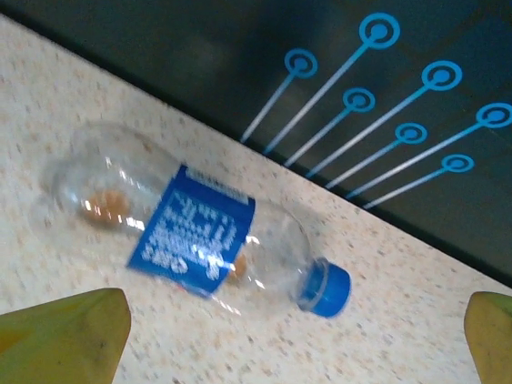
Is the label at (191, 242) small enough across to fit a 54 mm opening? (Y/N) Y
will need to grip the blue cap at (328, 285), how wide is it
Tell me briefly. Looks like 24 mm.
Give the depth of the blue cap at (328, 285) relative to the camera. Answer in a sentence. I'd say 195 mm.
Tell me the distance from the viewpoint to the bottle at (233, 248). Answer in a sentence. The camera is 159 mm from the bottle at (233, 248).
